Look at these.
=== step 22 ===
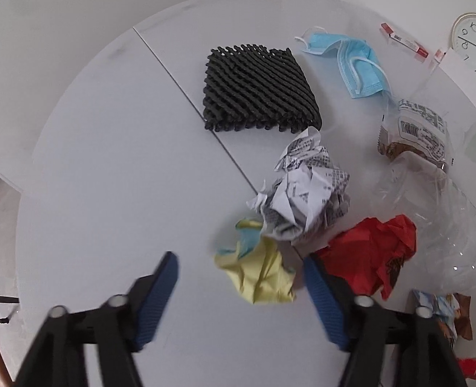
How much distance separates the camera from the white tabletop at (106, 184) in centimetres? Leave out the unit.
16.1
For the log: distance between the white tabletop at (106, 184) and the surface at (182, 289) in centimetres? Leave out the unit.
10.5
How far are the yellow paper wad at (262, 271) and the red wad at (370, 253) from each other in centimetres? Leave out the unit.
6.2
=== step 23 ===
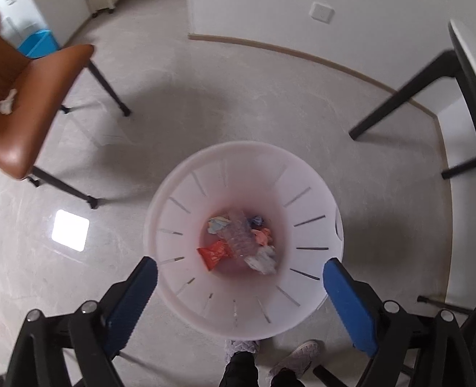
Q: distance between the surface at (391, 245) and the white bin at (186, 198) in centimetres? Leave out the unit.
94.0
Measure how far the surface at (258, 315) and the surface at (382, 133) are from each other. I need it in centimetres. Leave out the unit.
110.7
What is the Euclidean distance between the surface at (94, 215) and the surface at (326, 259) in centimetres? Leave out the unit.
87.4
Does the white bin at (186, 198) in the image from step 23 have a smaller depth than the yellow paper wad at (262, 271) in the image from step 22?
No
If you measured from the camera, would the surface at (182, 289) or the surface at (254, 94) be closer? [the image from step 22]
surface at (182, 289)
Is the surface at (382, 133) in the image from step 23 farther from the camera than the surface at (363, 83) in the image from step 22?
Yes
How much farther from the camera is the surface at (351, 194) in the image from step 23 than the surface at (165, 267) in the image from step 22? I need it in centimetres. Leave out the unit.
76.9
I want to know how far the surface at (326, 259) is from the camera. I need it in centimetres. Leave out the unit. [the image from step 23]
28.7
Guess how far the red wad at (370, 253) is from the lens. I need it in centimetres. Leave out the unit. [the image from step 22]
10.3
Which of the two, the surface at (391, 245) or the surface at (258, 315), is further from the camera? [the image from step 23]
surface at (391, 245)
